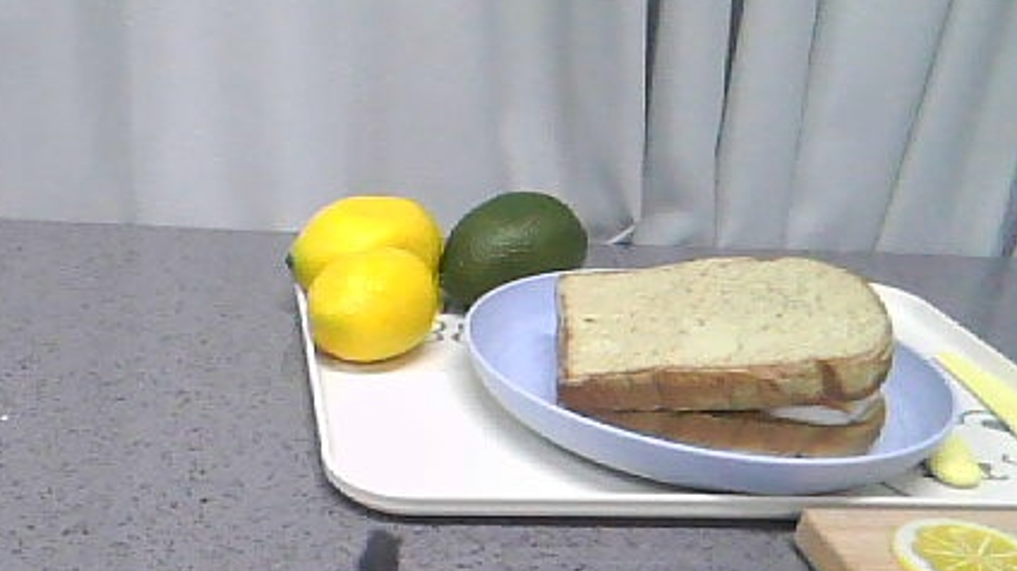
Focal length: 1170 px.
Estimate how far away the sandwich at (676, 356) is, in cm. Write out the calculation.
True size ~ 13.8 cm
Endpoints: (557, 356), (891, 356)
Size in pixels = 891 - 557 = 334 px
Depth = focal length * true size / size in pixels = 1170 * 13.8 / 334 = 48.3 cm
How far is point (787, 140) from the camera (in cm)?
79.4
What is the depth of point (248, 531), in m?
0.455
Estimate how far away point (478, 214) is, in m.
0.652
